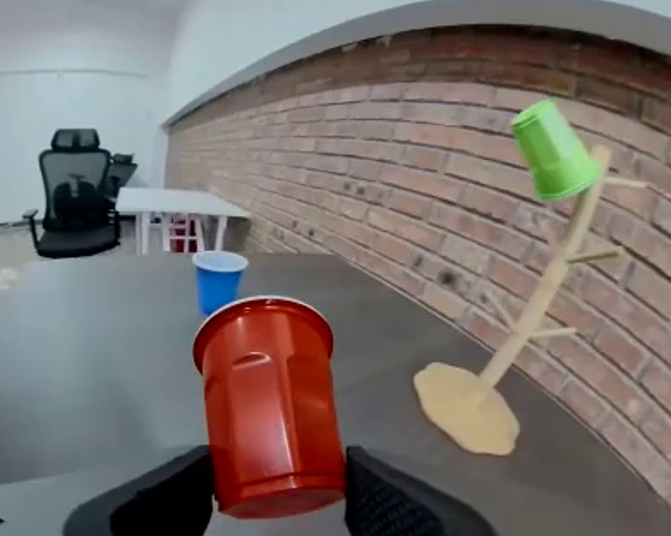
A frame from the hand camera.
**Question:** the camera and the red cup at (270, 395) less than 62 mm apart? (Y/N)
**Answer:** N

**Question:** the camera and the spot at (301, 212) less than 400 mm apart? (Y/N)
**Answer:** N

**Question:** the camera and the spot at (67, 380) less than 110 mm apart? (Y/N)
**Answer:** N

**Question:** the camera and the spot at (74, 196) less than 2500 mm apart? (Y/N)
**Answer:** Y

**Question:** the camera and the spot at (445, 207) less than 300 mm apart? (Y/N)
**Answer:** N

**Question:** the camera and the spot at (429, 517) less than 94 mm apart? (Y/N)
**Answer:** Y

